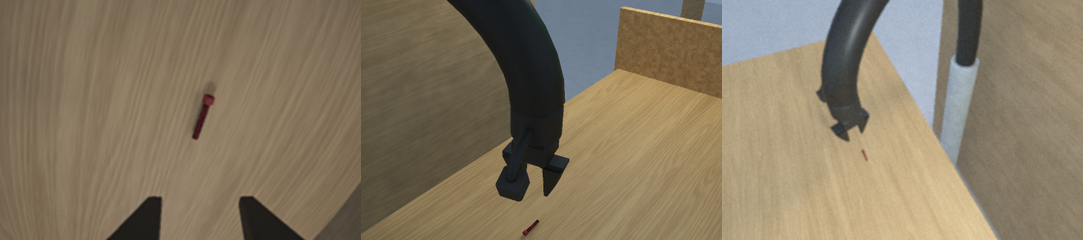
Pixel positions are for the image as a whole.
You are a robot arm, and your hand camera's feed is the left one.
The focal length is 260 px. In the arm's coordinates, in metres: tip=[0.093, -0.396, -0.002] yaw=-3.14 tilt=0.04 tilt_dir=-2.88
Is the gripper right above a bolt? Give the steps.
Bolt: at (203, 115)
Spot straight below the gripper: (188, 105)
Error right in the picture ≈ 0.010 m
Error up in the picture ≈ -0.004 m
Picture right, in the arm's axes = (cos(yaw), sin(yaw)) = (cos(-3.14), sin(-3.14)) = (-1.000, -0.002)
Picture up, in the arm's axes = (-sin(yaw), cos(yaw)) = (0.002, -1.000)
Move = error right × picture right + error up × picture up = 0.010 × (-1.000, -0.002) + (-0.004) × (0.002, -1.000) = (-0.010, 0.004) m
Target = tip + move = (0.093, -0.396) + (-0.010, 0.004) = (0.083, -0.392) m
Length of the move = √((-0.010)² + 0.004²) = 0.011 m
Lined up (within 0.02 m)? 0.011 < 0.02, so yes
